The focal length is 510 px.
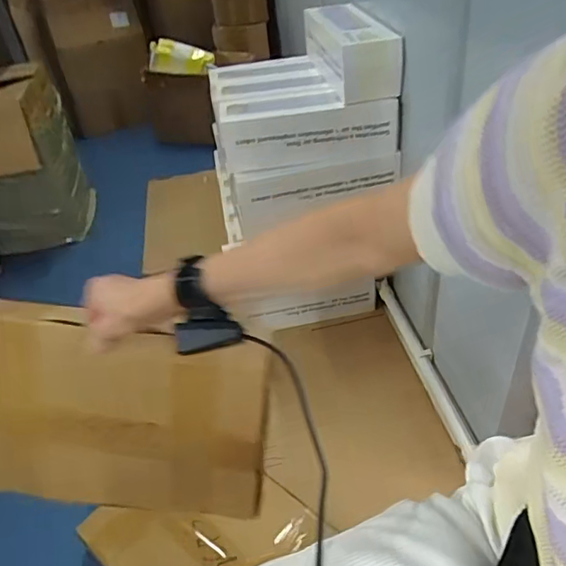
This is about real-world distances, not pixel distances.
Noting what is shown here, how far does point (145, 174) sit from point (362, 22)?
1.18 m

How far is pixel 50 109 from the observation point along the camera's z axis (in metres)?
1.59

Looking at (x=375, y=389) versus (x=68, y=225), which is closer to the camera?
(x=375, y=389)

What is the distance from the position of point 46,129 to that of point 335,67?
0.90 meters

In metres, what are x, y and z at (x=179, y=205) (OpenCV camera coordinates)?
(-0.357, -0.270, 1.835)

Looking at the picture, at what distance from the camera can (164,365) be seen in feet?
2.01

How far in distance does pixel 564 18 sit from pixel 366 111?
0.35m

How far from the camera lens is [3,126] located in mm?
1398

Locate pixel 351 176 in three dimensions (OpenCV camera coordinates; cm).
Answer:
(13.8, -21.2, 102.7)

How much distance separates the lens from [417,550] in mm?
370

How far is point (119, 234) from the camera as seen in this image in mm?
1777

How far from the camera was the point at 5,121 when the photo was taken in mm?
1398

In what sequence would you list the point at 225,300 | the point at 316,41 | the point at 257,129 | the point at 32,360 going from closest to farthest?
the point at 225,300 < the point at 32,360 < the point at 257,129 < the point at 316,41

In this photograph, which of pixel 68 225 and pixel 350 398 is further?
pixel 68 225

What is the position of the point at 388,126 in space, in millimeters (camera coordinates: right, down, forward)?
(205, -300, 991)

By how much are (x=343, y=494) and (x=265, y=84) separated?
32.56 inches

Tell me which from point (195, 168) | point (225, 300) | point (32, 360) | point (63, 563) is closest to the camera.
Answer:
point (225, 300)

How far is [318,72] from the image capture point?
3.730ft

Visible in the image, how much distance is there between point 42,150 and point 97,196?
32.5cm

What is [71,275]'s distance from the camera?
1630mm

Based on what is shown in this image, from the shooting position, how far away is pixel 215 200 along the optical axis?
6.015ft

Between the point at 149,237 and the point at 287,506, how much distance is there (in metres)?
1.16

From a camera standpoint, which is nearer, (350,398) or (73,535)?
(73,535)
